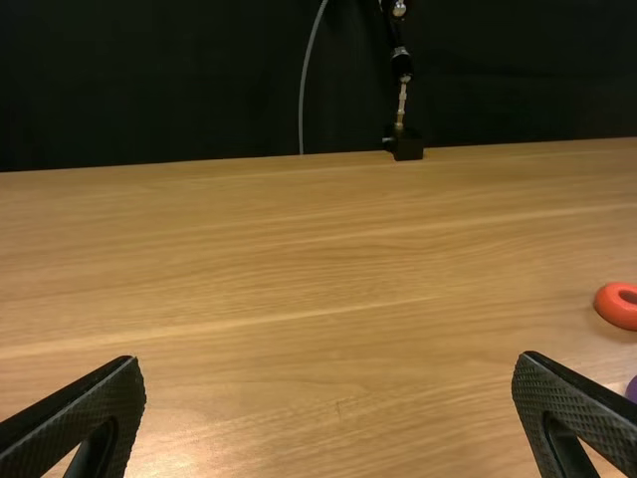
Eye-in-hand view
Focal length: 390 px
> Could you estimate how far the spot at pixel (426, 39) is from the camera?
65.6 cm
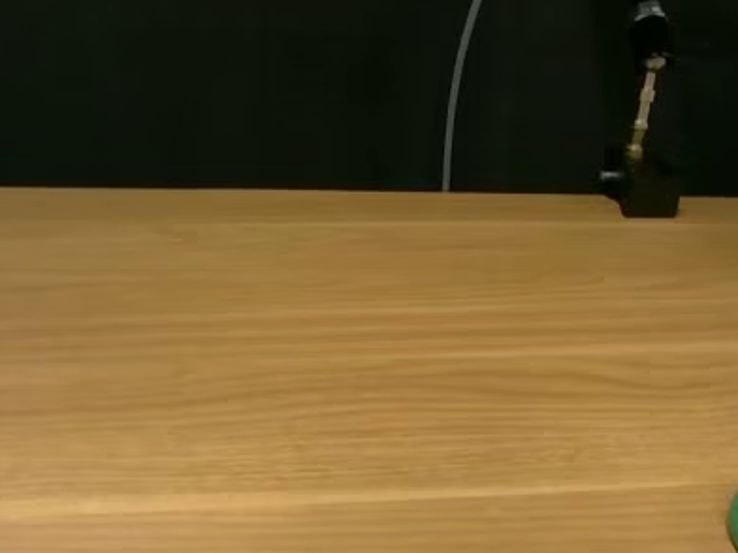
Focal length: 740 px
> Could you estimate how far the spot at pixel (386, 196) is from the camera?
60.2 cm
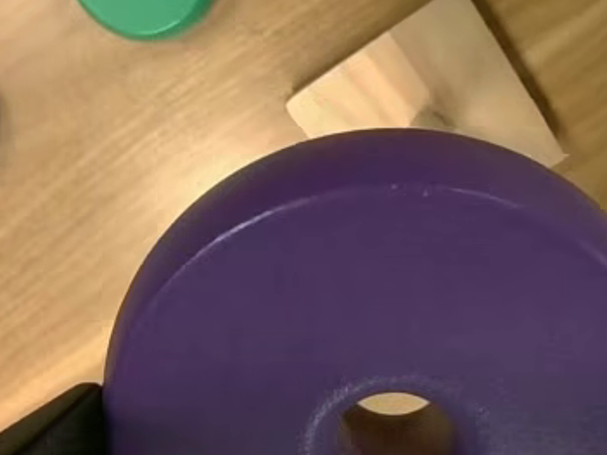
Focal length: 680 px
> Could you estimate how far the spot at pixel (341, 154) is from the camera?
8.3 cm
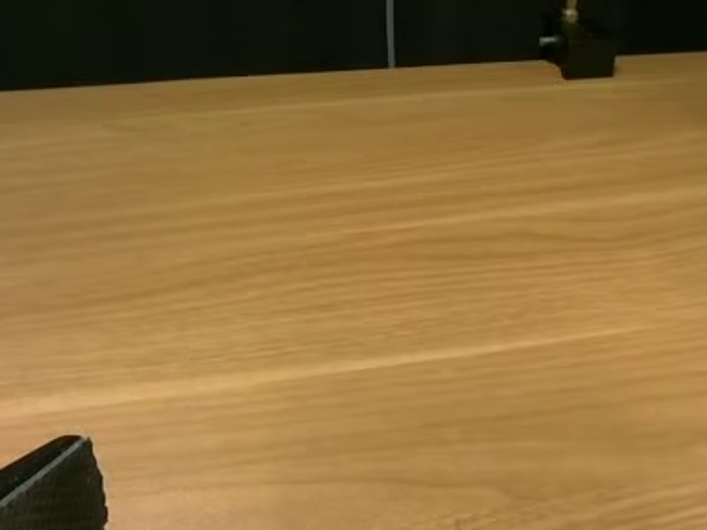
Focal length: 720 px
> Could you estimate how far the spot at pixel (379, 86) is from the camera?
56.9 cm
